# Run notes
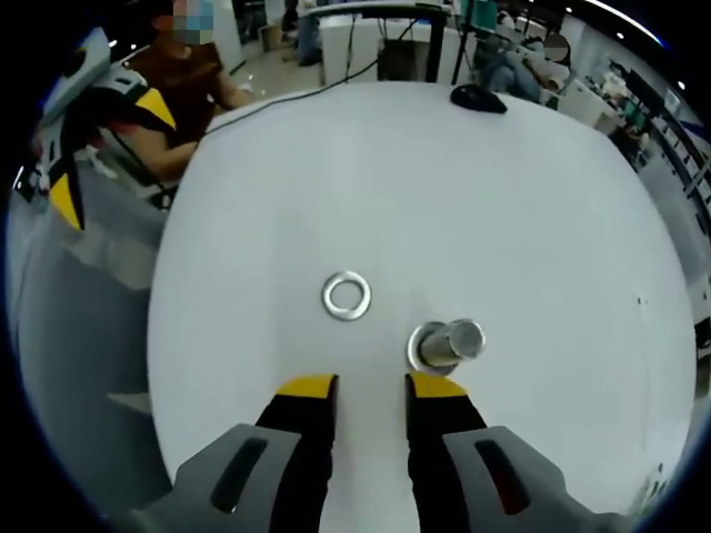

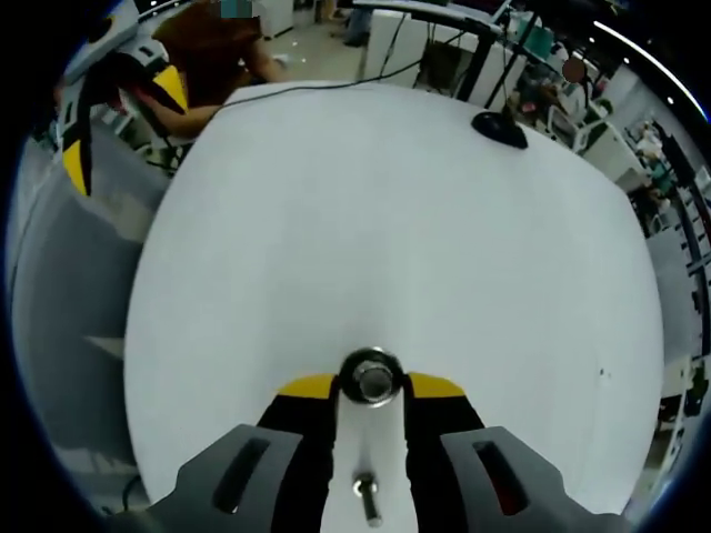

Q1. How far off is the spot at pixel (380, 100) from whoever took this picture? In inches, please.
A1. Maybe 11.6 inches.

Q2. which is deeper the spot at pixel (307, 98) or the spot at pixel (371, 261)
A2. The spot at pixel (307, 98) sits farther back.

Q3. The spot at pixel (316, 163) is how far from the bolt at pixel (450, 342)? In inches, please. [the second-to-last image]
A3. Close to 8.5 inches.

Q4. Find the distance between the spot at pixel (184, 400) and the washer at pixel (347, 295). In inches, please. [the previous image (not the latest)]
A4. The distance is about 6.5 inches.

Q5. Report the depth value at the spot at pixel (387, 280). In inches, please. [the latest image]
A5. Looks like 7.6 inches.

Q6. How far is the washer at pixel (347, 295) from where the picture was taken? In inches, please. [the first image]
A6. Roughly 6.6 inches from the viewpoint.

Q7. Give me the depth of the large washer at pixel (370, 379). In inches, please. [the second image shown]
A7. The camera is 4.6 inches from the large washer at pixel (370, 379).

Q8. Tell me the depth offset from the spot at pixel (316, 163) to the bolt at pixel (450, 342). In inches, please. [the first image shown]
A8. Looks like -5.4 inches.

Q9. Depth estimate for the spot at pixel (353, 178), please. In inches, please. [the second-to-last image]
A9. Maybe 8.5 inches.

